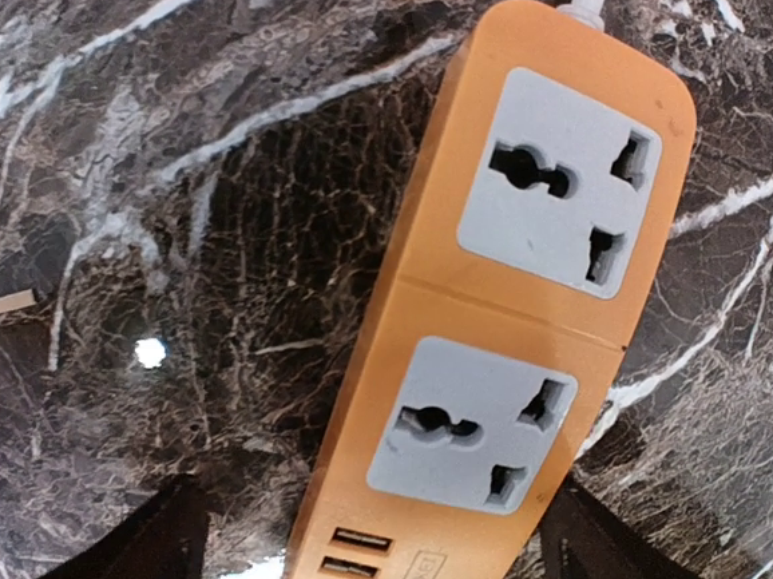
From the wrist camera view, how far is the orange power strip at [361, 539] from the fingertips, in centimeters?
0.9 centimeters.
